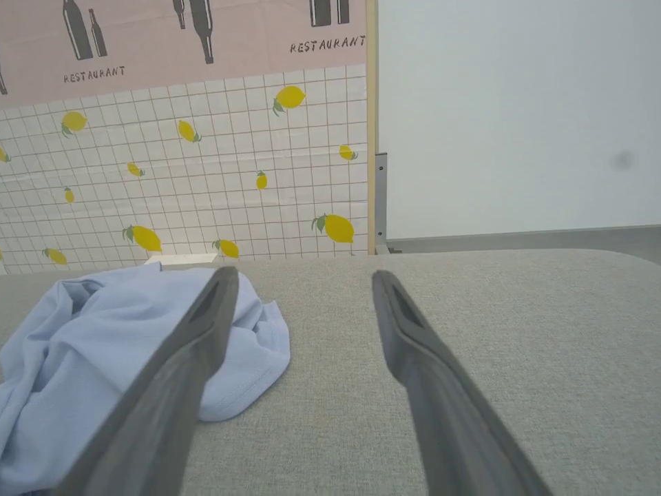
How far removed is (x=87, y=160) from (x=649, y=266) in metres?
1.11

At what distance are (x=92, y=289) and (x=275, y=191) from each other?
2.080 ft

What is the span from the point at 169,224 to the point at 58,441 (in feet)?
2.62

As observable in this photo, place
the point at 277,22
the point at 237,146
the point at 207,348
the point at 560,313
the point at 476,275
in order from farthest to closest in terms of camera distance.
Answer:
the point at 237,146 → the point at 277,22 → the point at 476,275 → the point at 560,313 → the point at 207,348

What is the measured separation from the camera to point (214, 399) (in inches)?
8.61

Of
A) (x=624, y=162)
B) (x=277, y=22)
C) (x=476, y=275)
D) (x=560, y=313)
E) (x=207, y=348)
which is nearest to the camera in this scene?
(x=207, y=348)

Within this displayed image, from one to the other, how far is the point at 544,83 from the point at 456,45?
24.8 cm

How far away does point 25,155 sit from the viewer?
817mm

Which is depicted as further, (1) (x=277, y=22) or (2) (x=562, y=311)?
(1) (x=277, y=22)

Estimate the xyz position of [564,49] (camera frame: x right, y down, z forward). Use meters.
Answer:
(0.576, -0.488, 0.877)

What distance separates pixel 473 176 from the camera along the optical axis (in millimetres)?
1016

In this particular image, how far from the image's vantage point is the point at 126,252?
0.94 meters

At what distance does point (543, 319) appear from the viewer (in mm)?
319

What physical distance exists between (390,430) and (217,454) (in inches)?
4.30

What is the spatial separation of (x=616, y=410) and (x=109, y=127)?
1.01 meters

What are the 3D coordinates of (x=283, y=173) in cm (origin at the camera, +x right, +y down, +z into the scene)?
(-11.6, -18.3, 83.8)

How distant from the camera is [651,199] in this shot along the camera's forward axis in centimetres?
104.1

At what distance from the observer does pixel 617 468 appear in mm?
200

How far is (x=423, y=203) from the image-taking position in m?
1.05

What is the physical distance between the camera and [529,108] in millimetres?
937

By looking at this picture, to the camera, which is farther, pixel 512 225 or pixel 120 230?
pixel 512 225

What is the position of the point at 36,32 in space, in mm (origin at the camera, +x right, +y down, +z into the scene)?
(-680, -505, 692)

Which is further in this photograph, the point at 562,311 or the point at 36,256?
the point at 36,256
